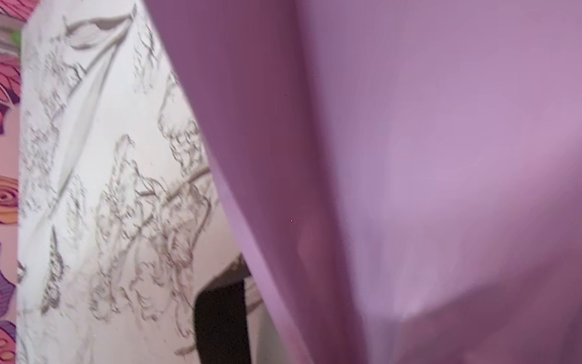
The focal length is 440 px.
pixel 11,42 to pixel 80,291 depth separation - 290 mm.
